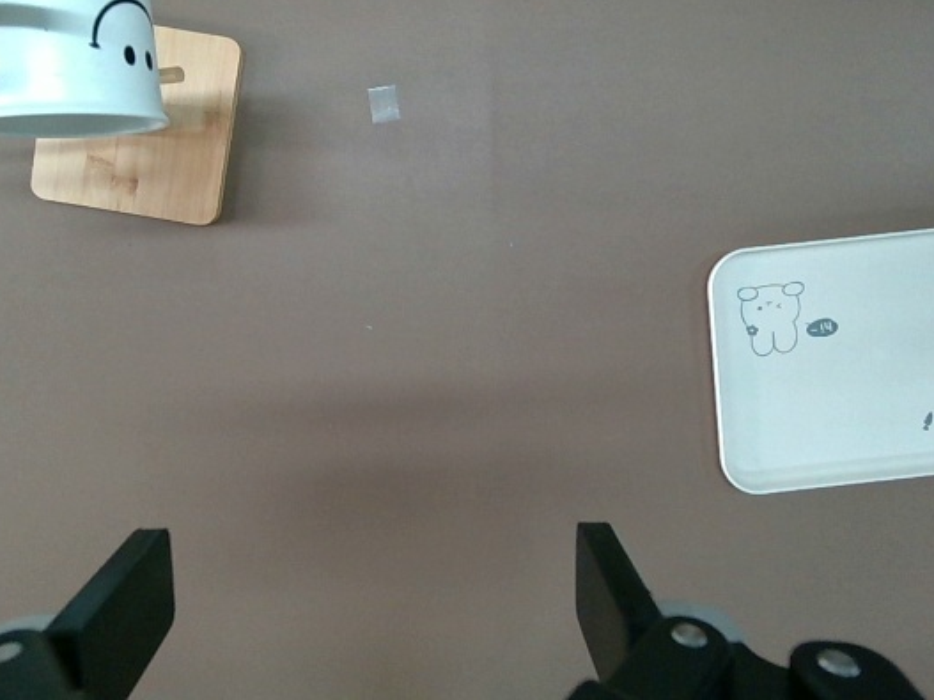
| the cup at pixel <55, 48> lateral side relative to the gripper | left |
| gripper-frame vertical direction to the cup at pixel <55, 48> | up |
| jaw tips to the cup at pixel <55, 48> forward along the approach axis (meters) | 0.148 |
